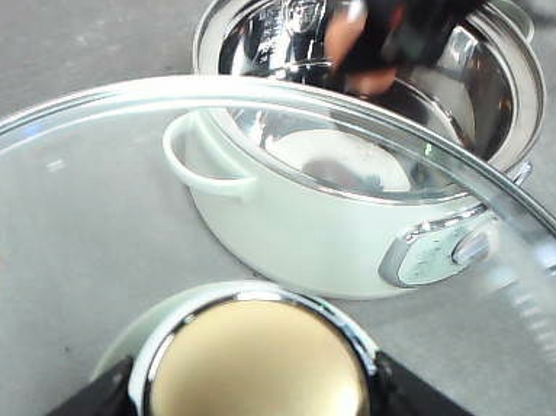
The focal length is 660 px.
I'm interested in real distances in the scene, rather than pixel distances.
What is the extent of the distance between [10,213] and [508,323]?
1.238 ft

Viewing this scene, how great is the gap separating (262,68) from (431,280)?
0.212 m

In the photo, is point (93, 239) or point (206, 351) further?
point (93, 239)

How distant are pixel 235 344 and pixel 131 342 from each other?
3.4cm

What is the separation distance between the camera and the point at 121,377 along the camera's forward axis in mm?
114

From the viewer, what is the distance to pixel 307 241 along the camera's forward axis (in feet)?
1.365

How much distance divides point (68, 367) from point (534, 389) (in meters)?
0.323

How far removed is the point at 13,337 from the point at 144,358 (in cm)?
37.0

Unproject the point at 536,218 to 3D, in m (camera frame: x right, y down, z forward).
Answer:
(0.069, 0.003, 0.179)

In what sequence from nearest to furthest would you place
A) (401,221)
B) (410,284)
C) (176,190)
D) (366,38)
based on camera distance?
(401,221)
(410,284)
(366,38)
(176,190)

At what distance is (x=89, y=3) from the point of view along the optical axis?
2.173ft

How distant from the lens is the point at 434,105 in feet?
1.793

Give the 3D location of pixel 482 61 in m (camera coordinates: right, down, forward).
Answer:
(0.150, -0.108, 0.500)

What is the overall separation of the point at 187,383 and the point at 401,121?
0.384 ft

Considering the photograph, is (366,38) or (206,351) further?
(366,38)

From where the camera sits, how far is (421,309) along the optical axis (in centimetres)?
49.4

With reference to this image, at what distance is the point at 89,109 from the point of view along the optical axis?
19.2 cm

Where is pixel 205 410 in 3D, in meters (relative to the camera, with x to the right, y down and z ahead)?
(-0.012, 0.032, 0.103)

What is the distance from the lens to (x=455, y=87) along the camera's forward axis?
20.78 inches

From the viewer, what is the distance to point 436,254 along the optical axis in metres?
0.421

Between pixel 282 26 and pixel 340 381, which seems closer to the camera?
pixel 340 381

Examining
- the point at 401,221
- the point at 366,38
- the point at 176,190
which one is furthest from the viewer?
the point at 176,190

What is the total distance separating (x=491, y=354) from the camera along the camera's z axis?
0.479 metres
